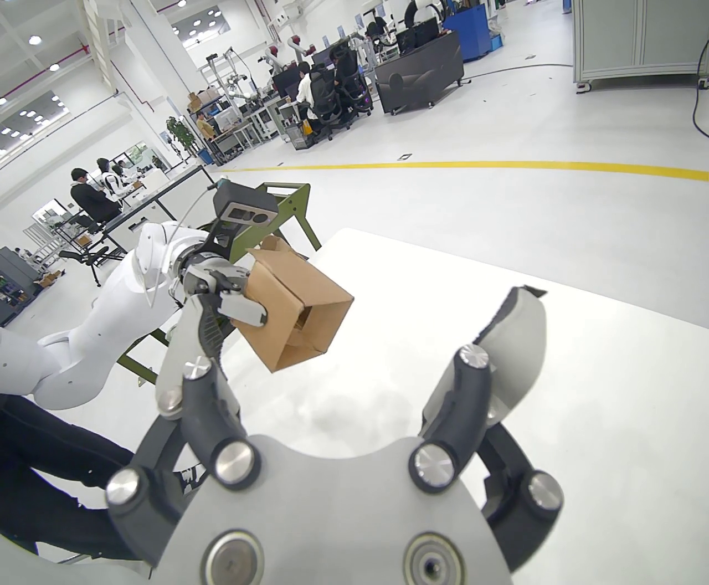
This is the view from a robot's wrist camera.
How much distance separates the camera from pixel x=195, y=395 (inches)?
3.1
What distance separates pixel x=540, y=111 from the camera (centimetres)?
211.5
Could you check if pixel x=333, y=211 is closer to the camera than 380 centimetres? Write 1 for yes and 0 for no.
1
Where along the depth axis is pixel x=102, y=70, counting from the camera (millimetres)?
4840
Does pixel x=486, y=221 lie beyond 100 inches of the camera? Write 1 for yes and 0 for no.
0
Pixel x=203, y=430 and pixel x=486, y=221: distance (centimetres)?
174.3
